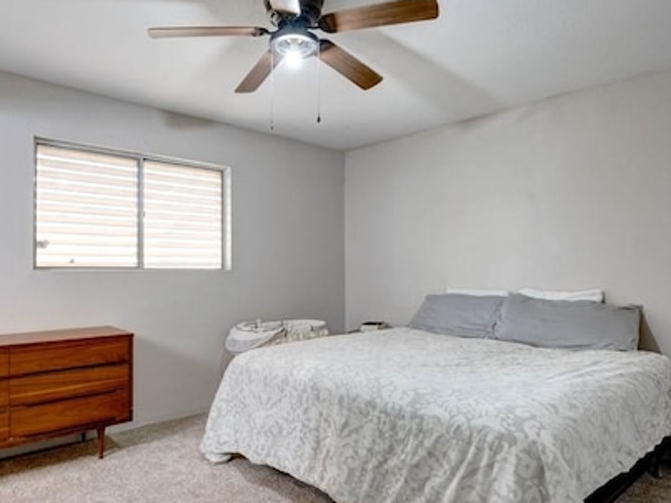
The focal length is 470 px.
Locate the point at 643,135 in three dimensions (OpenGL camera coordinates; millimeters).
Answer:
(1917, 721, -3137)

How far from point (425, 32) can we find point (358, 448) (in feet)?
6.70

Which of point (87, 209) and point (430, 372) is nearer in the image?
point (430, 372)

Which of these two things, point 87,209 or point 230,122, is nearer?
point 87,209

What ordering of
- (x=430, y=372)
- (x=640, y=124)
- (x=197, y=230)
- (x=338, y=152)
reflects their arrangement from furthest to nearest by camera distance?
1. (x=338, y=152)
2. (x=197, y=230)
3. (x=640, y=124)
4. (x=430, y=372)

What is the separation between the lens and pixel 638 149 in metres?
3.16

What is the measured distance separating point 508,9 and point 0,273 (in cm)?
316

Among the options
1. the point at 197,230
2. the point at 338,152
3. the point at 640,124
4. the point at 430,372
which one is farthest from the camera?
the point at 338,152

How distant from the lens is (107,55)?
2627 mm

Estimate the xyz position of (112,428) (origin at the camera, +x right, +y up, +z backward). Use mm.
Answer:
(-1587, -1258, -3206)

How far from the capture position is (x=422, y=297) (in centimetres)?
426

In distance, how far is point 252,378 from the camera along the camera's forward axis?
255 centimetres

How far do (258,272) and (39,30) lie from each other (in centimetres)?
236

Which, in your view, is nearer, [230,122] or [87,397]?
[87,397]

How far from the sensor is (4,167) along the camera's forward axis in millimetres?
2806

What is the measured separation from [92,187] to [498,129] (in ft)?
10.1

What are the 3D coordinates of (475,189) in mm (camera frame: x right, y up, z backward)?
(1114, 499, -3928)

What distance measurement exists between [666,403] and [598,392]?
881 millimetres

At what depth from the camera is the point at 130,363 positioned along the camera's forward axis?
286 centimetres

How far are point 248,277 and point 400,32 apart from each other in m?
2.33

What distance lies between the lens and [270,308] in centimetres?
420

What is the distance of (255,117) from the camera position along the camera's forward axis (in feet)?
12.3

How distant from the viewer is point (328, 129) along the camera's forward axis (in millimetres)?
4110
